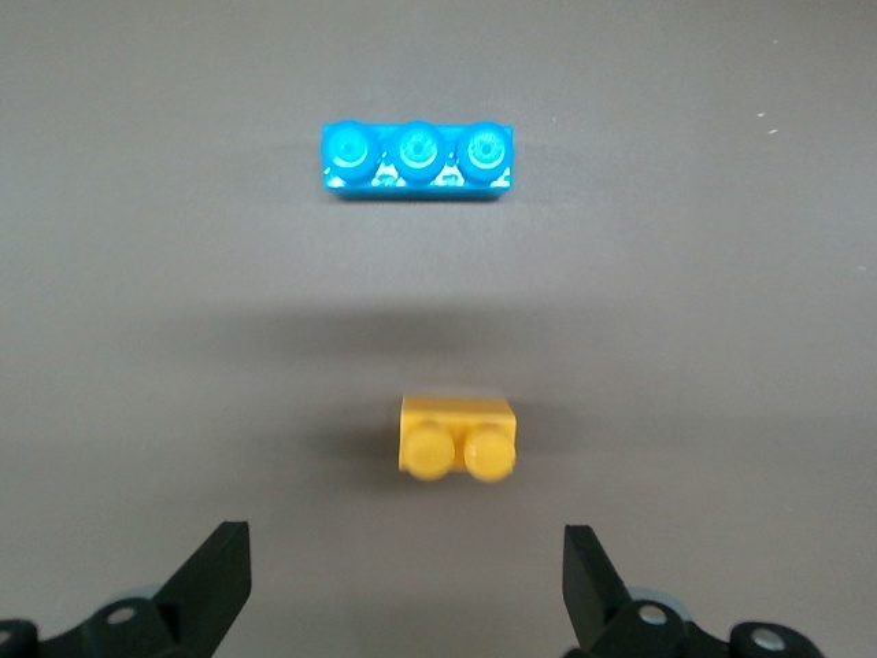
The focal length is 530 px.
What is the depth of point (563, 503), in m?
0.335
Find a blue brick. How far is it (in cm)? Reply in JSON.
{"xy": [418, 158], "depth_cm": 25.0}
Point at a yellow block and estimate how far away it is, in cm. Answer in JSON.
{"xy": [446, 432], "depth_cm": 27.8}
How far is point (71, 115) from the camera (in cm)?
28.6
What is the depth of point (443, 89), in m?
0.295
